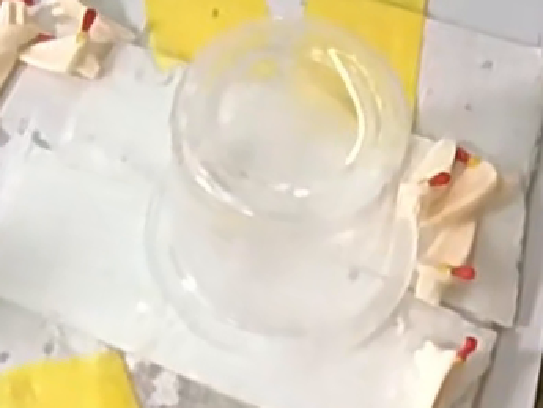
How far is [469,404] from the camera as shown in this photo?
14.3 cm

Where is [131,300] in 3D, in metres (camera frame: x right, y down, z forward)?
(-0.020, 0.013, 0.144)

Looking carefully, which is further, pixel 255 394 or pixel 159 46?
pixel 159 46

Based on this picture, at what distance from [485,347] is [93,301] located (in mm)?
55

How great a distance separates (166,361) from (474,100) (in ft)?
0.208

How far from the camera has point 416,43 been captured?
0.546ft

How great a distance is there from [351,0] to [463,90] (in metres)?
0.025

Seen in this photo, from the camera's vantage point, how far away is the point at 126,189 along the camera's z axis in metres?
0.151

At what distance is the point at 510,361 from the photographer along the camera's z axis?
0.482 feet

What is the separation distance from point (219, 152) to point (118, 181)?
4.0 cm

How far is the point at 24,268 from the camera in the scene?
0.146 metres

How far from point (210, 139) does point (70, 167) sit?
0.045 m

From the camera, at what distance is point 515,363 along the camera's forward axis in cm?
14.7

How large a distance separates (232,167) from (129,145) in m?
0.043

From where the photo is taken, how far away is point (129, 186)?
151 mm

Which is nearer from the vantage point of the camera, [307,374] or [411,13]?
[307,374]

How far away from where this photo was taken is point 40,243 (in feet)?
0.486

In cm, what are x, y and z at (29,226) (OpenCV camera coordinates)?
(-3.5, 0.3, 15.0)

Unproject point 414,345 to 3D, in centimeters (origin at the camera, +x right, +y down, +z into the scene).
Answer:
(2.0, 1.9, 14.3)

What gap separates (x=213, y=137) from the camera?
11.6 cm

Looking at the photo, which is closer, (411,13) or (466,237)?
(466,237)
